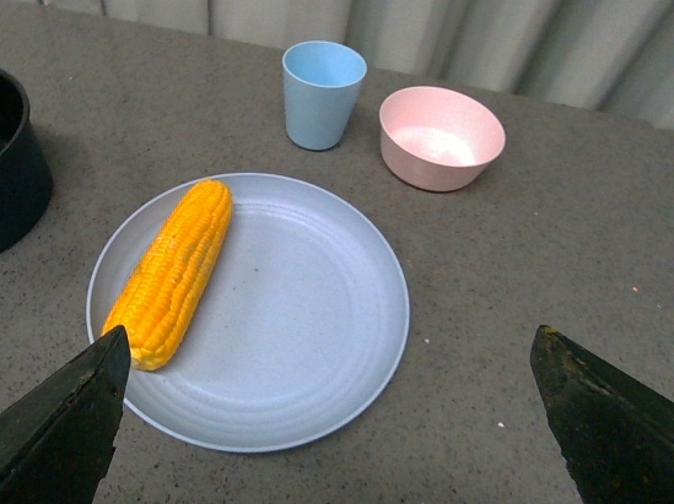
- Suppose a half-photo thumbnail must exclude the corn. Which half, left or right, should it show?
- right
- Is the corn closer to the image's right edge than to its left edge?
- no
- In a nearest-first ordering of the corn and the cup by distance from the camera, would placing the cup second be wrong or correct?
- correct
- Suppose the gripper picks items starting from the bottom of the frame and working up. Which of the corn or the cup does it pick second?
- the cup
